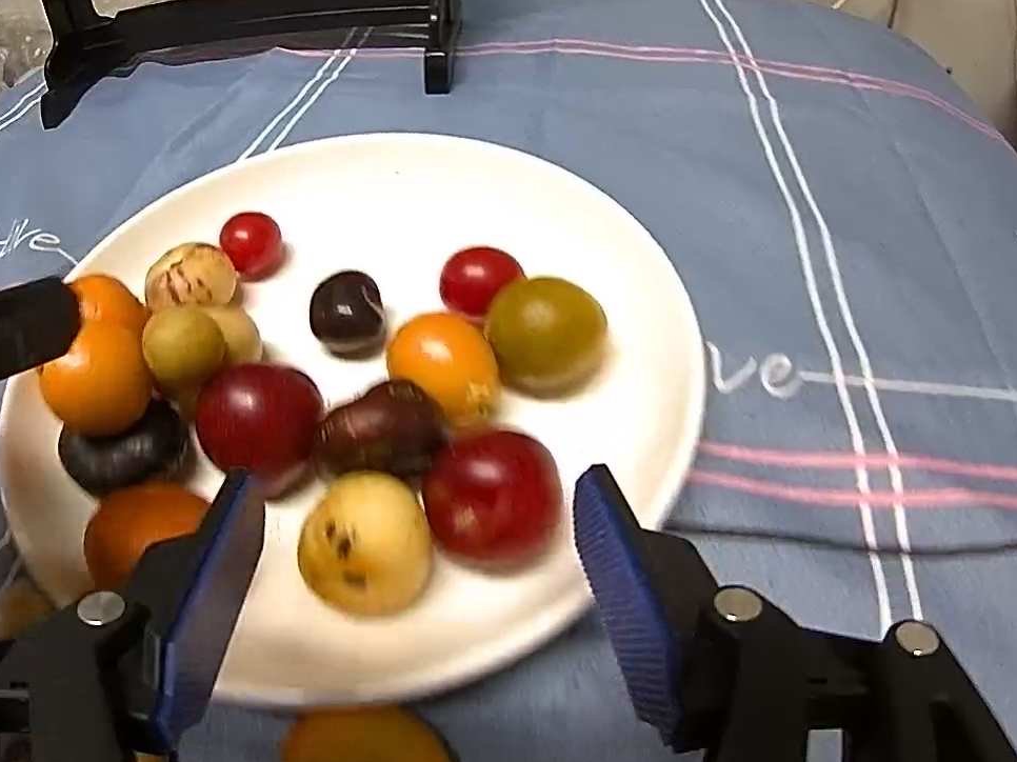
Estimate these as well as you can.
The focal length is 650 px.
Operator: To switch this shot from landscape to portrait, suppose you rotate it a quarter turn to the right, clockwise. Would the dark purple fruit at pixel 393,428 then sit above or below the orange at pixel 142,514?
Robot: Below
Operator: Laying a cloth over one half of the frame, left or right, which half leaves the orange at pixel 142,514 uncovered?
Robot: Right
